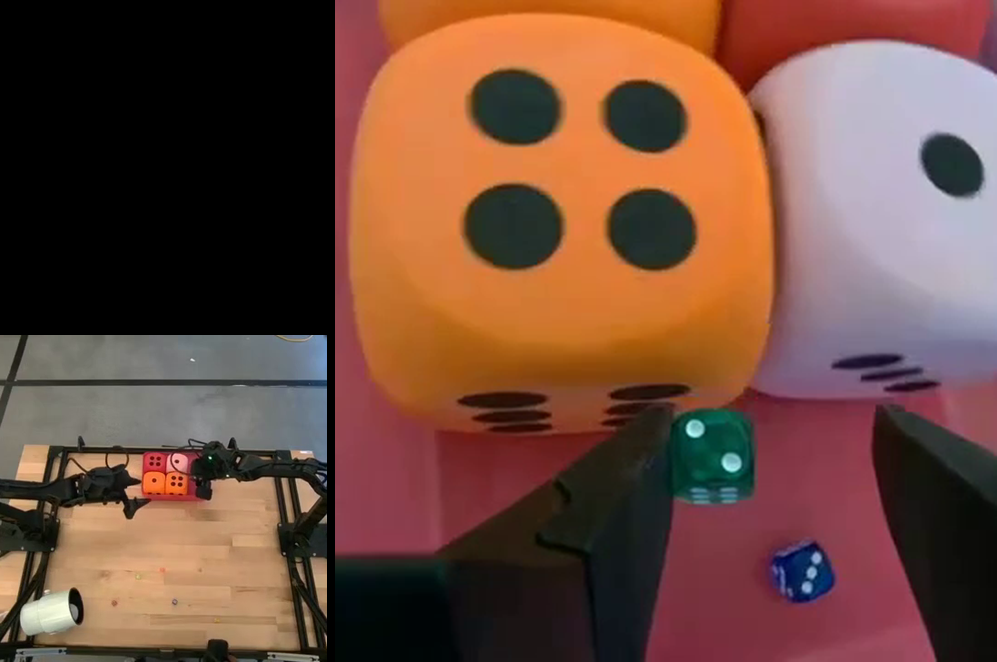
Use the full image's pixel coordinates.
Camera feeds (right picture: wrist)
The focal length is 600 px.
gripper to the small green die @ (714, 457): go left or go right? Left
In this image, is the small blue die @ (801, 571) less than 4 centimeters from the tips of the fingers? No
